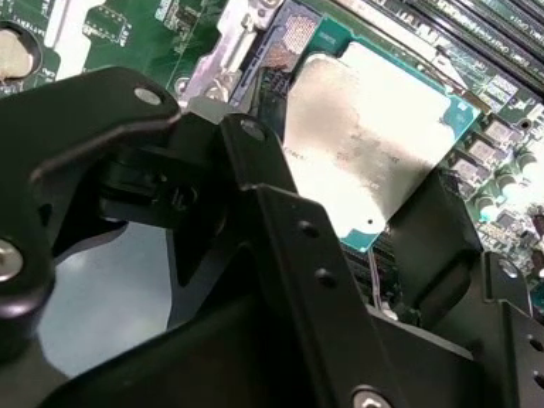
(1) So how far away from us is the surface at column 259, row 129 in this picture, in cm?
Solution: 12.3cm
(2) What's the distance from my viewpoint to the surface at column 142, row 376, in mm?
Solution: 65mm
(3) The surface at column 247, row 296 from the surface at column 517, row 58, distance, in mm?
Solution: 176mm
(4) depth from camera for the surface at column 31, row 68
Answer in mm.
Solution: 236mm
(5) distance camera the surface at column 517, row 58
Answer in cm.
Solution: 21.3cm
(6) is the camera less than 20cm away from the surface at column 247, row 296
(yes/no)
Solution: yes
